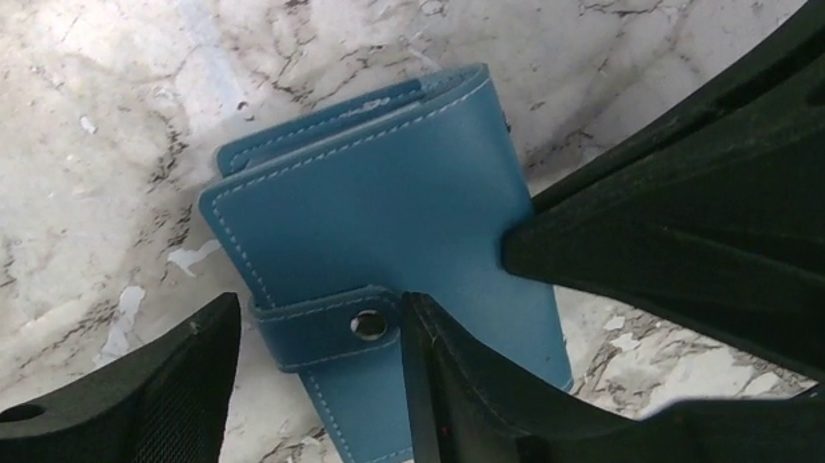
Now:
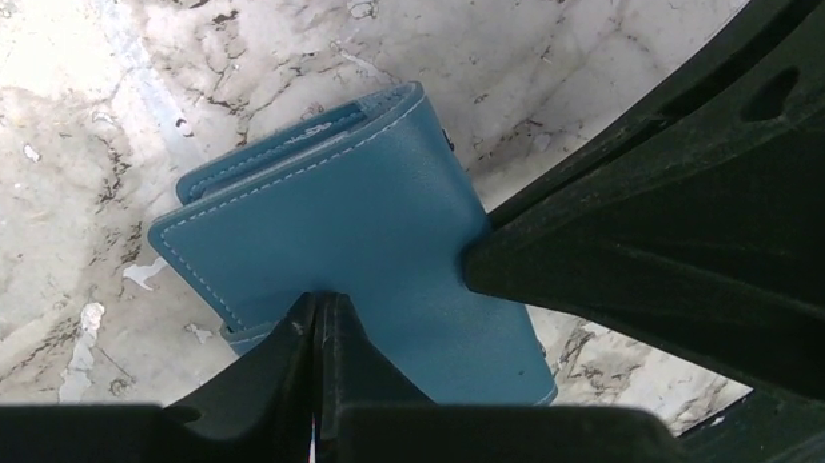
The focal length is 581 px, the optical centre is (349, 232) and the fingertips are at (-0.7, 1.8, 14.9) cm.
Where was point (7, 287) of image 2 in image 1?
[46, 264]
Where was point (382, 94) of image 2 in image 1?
[445, 73]
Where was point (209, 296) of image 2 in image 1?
[248, 273]
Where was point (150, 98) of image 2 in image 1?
[214, 77]
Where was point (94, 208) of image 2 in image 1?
[145, 187]
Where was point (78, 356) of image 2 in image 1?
[112, 341]
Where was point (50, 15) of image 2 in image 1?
out of view
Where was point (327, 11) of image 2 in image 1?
[399, 4]
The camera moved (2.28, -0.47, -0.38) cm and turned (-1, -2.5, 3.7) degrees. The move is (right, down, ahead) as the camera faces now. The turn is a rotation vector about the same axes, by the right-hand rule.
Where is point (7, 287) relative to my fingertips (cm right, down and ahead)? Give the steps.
In image 1: (46, 264)
Lens distortion: small
With the camera's turn undone = (46, 264) rotated by (1, 2.5, -3.7) degrees = (80, 272)
Shift in x = 80 - 7 = 73 px
Pixels from centre = 80 - 349 = -269 px
Depth = (focal length × move right - pixels from centre × move ahead) / shift = (581 × 2.28 - (-269) × (-0.38)) / 73 = (1324.68 - 102.22) / 73 = 1222.46 / 73 = 16.7 cm
Right of the camera = (x - centre x) × depth / focal length = (7 - 349) × 16.7 / 581 = -9.8 cm
Down from the camera = (y - centre y) × depth / focal length = (287 - 232) × 16.7 / 581 = 1.6 cm
From the fingertips = (right, down, depth) - fingertips = (-9.8, 1.6, 16.7) - (-0.7, 1.8, 14.9) = (-9.1, -0.2, 1.8) cm
Between the fingers? no
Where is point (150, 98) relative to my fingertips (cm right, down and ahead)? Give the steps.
In image 1: (214, 77)
Lens distortion: small
With the camera's turn undone = (214, 77) rotated by (1, 2.5, -3.7) degrees = (230, 76)
Shift in x = 230 - 150 = 80 px
Pixels from centre = 230 - 349 = -119 px
Depth = (focal length × move right - pixels from centre × move ahead) / shift = (581 × 2.28 - (-119) × (-0.38)) / 80 = (1324.68 - 45.22) / 80 = 1279.46 / 80 = 16.0 cm
Right of the camera = (x - centre x) × depth / focal length = (150 - 349) × 16.0 / 581 = -5.5 cm
Down from the camera = (y - centre y) × depth / focal length = (98 - 232) × 16.0 / 581 = -3.7 cm
From the fingertips = (right, down, depth) - fingertips = (-5.5, -3.7, 16.0) - (-0.7, 1.8, 14.9) = (-4.8, -5.5, 1.1) cm
Between the fingers? no
